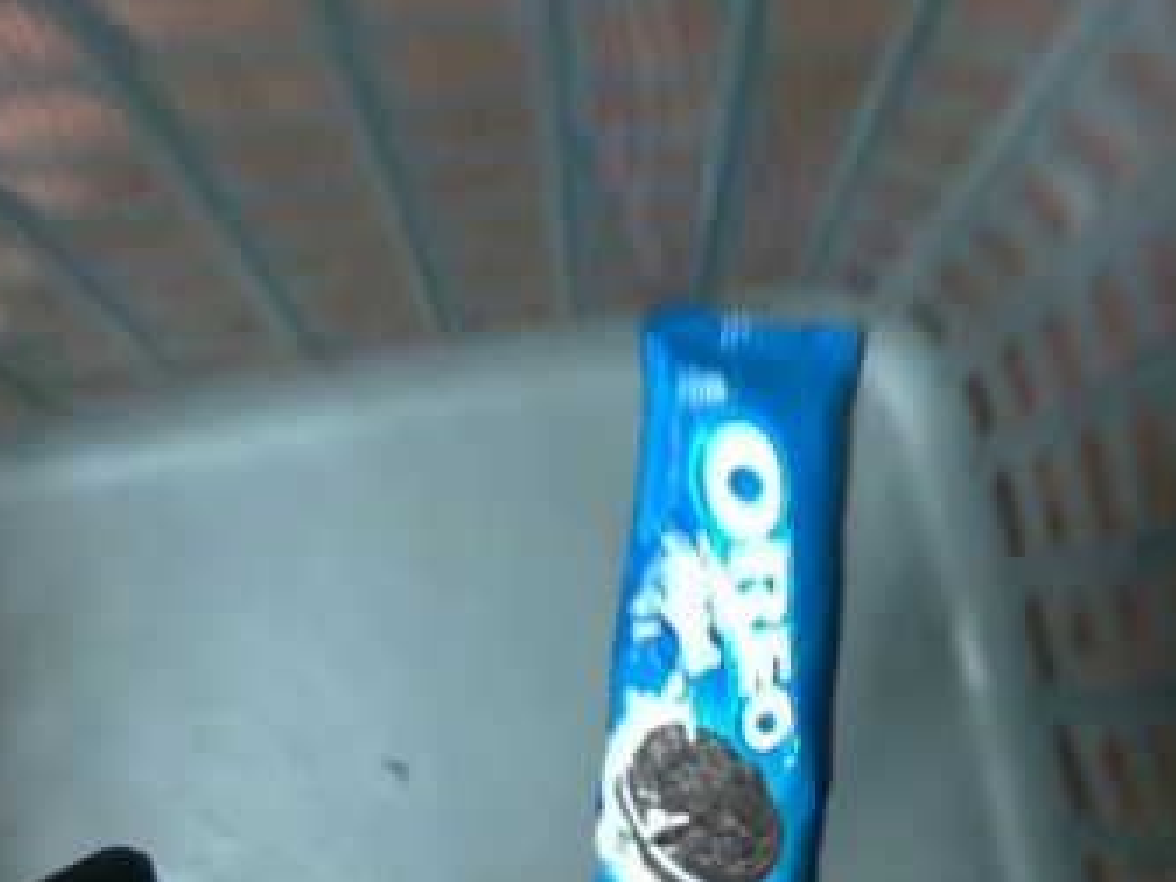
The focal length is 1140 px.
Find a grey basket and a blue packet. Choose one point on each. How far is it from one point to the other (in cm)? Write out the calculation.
Grey basket: pixel (47, 148), depth: about 20.7 cm
Blue packet: pixel (726, 649), depth: about 32.0 cm
Offset across the image: about 16.5 cm
Depth offset = 32.0 - 20.7 = 11.3 cm
Total distance = sqrt(offset across the image^2 + depth offset^2) = sqrt(16.5^2 + 11.3^2) = 20.0 cm
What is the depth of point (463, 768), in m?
0.32
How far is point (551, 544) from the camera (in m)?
0.34
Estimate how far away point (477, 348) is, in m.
0.34
